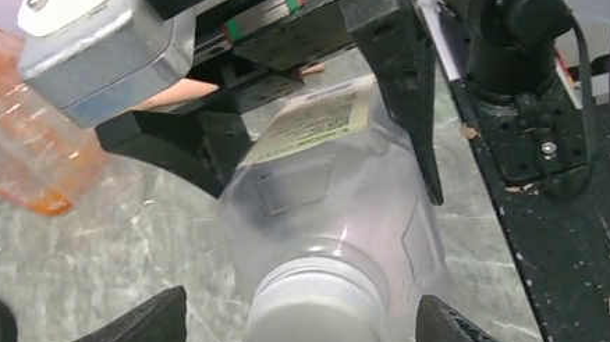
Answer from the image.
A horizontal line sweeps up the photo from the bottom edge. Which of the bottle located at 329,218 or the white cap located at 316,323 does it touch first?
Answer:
The white cap
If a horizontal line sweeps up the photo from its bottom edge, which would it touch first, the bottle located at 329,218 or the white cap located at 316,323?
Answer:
The white cap
